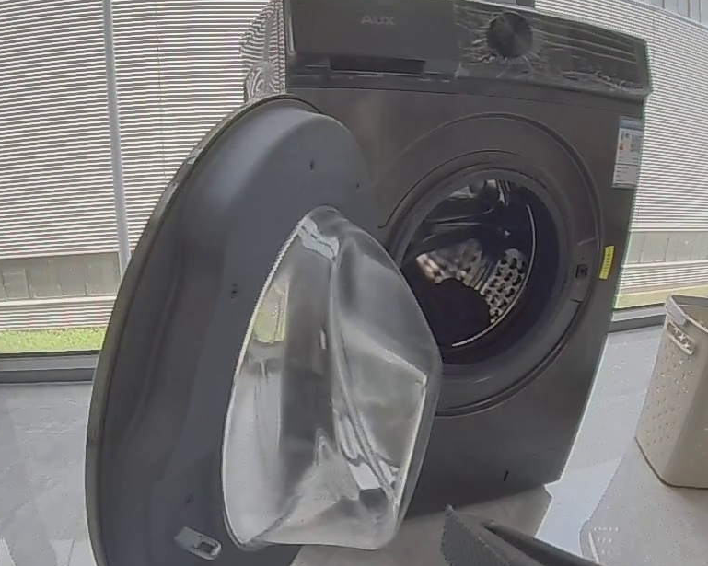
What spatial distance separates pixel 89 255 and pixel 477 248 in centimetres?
92.3

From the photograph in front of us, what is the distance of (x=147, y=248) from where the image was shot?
213mm

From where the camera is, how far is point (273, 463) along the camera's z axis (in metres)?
0.295

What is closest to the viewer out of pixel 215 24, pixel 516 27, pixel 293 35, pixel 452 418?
pixel 293 35

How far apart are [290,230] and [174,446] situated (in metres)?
0.156

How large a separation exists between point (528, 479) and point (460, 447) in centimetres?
21.5

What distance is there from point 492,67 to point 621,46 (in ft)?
0.841

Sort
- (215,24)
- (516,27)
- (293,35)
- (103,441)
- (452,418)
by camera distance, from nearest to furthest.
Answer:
(103,441) → (293,35) → (516,27) → (452,418) → (215,24)

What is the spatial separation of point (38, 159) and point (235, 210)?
3.442 feet

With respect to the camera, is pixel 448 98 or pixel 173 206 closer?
pixel 173 206

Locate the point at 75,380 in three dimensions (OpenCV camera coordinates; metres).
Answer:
(-0.733, 0.271, 1.118)

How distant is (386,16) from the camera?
1.732 ft

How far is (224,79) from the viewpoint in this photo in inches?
42.49

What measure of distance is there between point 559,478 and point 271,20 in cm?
96.8

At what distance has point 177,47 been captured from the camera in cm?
101.4

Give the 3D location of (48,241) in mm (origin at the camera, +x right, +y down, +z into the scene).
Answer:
(-768, -109, 1047)

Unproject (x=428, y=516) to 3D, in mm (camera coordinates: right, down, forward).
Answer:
(153, 423, 850)

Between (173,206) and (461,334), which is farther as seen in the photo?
(461,334)

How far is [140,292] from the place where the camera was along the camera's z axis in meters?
0.208

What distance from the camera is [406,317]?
1.423 ft

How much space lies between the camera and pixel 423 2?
1.778 feet

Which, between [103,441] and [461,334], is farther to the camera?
[461,334]

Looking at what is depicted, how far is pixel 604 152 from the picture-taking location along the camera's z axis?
0.706 meters
